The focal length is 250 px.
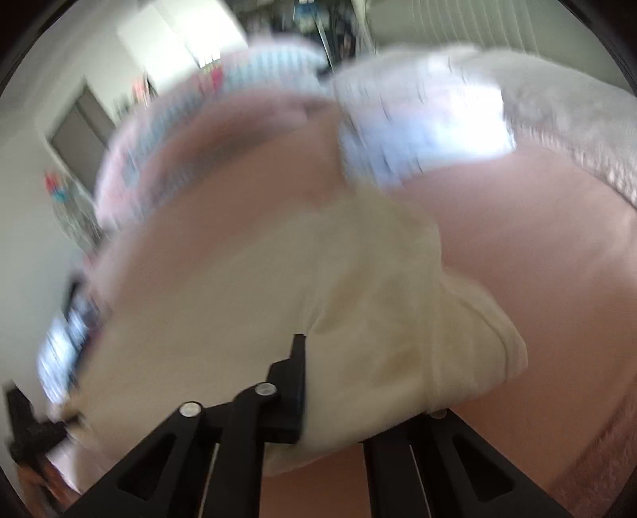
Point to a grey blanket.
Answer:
(577, 132)

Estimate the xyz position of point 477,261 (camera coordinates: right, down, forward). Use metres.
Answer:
(0.151, -0.013, 0.199)

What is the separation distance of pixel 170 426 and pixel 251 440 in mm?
32

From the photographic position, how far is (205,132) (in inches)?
22.93

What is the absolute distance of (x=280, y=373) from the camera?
0.102m

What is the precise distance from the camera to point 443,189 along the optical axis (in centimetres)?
26.1

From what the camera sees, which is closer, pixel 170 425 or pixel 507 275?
pixel 170 425

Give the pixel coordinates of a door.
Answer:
[80,135]

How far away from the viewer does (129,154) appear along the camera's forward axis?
0.574 meters

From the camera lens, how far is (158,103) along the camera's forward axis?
50.2 centimetres

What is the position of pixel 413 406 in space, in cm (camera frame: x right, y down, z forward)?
(3.7, 5.1, 8.1)

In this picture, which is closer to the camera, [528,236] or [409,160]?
[528,236]

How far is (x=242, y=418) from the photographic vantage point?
7.2cm

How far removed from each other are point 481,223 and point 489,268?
0.057 metres

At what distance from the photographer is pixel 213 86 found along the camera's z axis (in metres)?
0.525

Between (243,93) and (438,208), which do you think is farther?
(243,93)

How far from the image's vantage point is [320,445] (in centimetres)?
7.7

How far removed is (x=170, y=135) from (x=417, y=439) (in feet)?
2.823

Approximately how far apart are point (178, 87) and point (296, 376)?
0.845 m
